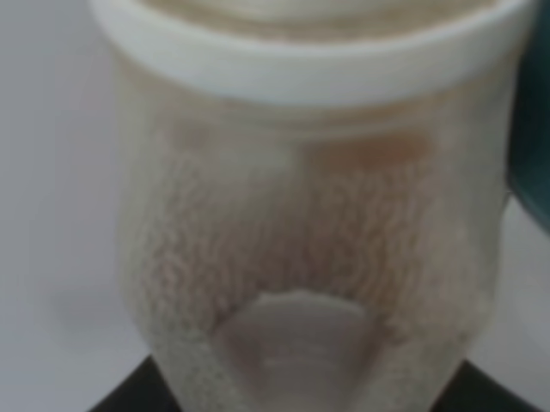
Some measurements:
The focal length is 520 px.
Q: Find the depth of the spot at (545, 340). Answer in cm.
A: About 13.6 centimeters
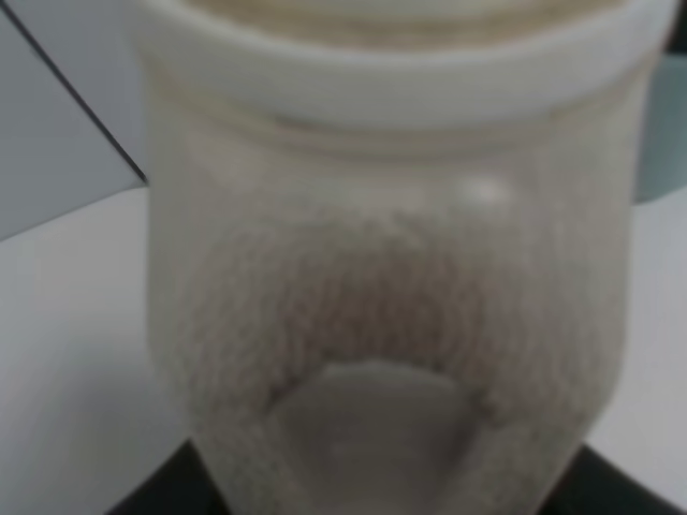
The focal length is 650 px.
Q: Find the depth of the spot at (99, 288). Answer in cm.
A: About 29.7 centimeters
